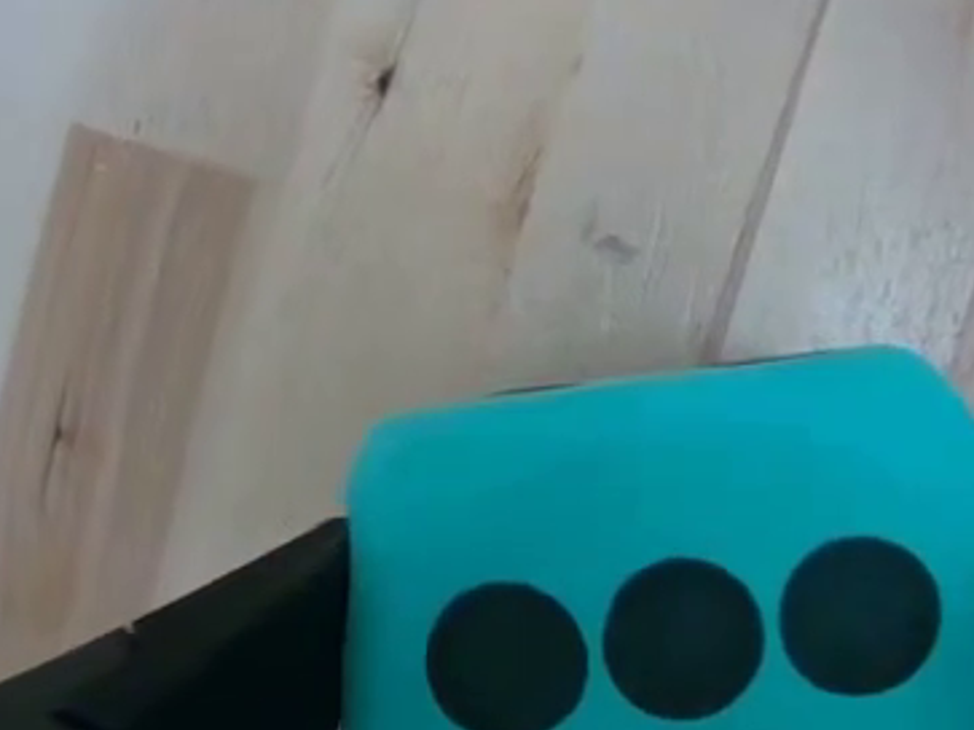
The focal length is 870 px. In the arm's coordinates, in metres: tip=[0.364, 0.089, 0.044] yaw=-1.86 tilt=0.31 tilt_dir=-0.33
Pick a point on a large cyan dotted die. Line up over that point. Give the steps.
Large cyan dotted die: at (696, 693)
Where the gripper would land: (682, 560)
Error right in the image ≈ -0.001 m
Error up in the image ≈ -0.010 m
Image right, in the arm's axes = (cos(yaw), sin(yaw)) = (cos(-1.86), sin(-1.86)) = (-0.285, -0.958)
Image up, in the arm's axes = (-sin(yaw), cos(yaw)) = (0.958, -0.285)
Move = error right × image right + error up × image up = -0.001 × (-0.285, -0.958) + (-0.010) × (0.958, -0.285) = (-0.009, 0.004) m
Target = tip + move = (0.364, 0.089) + (-0.009, 0.004) = (0.355, 0.093) m
Distance to move = √((-0.009)² + 0.004²) = 0.010 m
Already lined up (within 0.02 m)? 0.010 < 0.02, so yes
